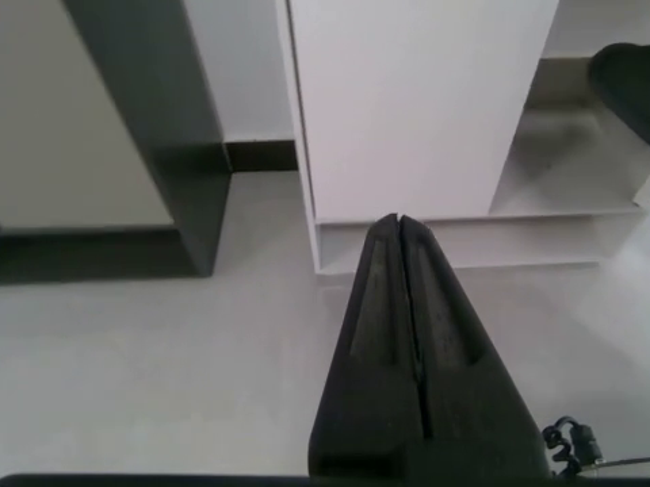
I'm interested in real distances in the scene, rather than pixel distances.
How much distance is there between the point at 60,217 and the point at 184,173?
0.129 metres

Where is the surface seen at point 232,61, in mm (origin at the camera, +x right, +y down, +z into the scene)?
(-111, -220, 548)

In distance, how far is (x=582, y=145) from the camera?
508 mm

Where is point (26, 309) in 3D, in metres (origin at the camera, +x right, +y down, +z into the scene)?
(-0.355, 0.079, 0.558)

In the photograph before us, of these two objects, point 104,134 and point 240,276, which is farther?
point 240,276

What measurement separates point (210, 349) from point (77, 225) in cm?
19.0

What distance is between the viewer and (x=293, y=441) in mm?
442

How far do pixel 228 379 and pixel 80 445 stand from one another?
15.2 centimetres

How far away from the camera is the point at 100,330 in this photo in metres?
0.533

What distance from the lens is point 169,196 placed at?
1.481 feet

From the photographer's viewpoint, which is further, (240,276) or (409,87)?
(240,276)

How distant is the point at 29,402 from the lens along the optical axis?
49.0 centimetres

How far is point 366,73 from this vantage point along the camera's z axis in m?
0.334

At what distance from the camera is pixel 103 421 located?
471mm

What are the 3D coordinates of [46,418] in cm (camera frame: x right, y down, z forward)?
(-28.6, 18.1, 47.7)

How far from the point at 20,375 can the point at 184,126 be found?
32.6 centimetres

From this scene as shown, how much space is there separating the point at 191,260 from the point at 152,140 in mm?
161

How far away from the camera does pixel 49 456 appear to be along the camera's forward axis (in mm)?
455

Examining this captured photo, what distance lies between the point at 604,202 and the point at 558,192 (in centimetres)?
4.9

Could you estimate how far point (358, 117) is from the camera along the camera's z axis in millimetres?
365

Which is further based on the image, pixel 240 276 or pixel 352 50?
pixel 240 276
